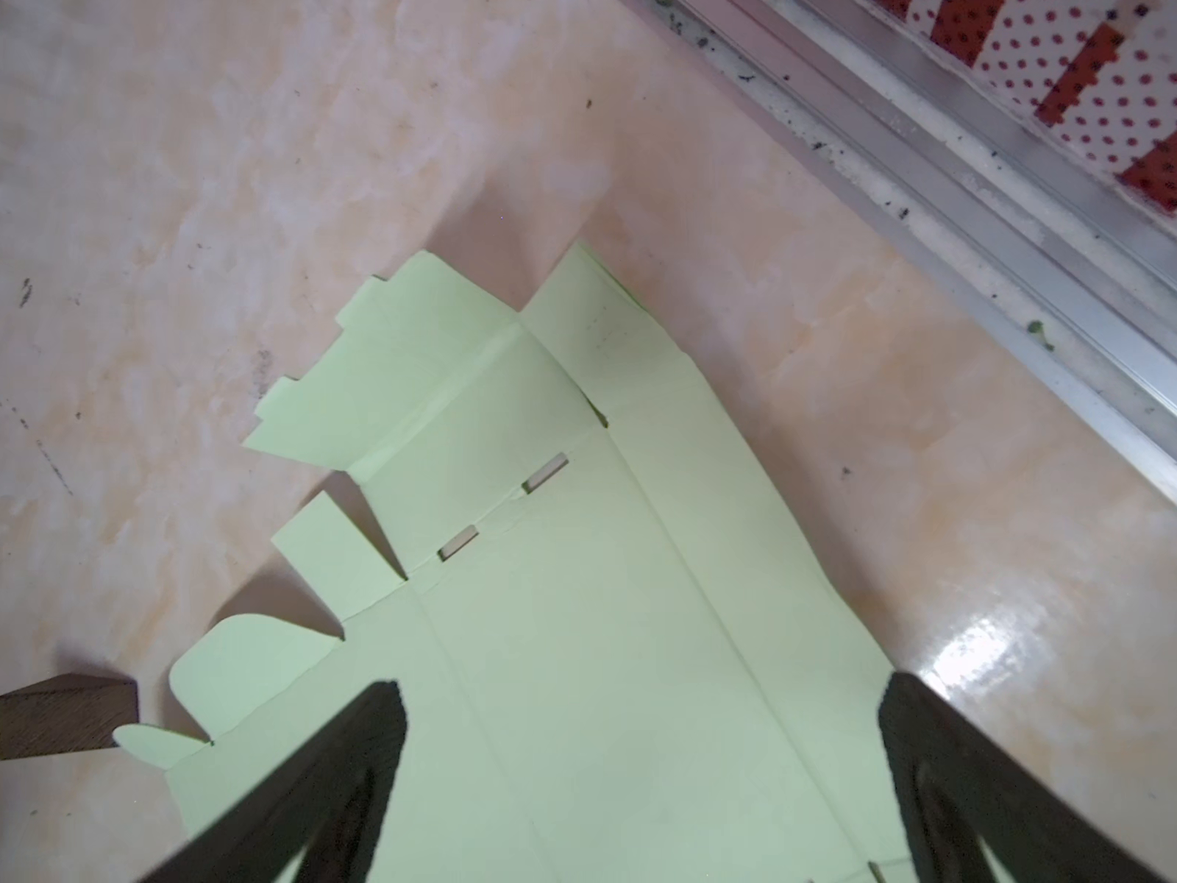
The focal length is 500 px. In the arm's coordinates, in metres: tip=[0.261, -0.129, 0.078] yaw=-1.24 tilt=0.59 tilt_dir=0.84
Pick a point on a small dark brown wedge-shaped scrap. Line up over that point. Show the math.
Small dark brown wedge-shaped scrap: pixel (60, 715)
Where the gripper would land: (698, 606)
Offset right in the image ≈ -0.314 m
Offset up in the image ≈ -0.072 m
Image right, in the arm's axes = (cos(yaw), sin(yaw)) = (cos(-1.24), sin(-1.24)) = (0.325, -0.946)
Image up, in the arm's axes = (-sin(yaw), cos(yaw)) = (0.946, 0.325)
Move = offset right × image right + offset up × image up = -0.314 × (0.325, -0.946) + (-0.072) × (0.946, 0.325) = (-0.170, 0.274) m
Target = tip + move = (0.261, -0.129) + (-0.170, 0.274) = (0.091, 0.145) m
Length of the move = √((-0.170)² + 0.274²) = 0.322 m
Lined up before moving (within 0.02 m)? 0.322 ≥ 0.02, so no
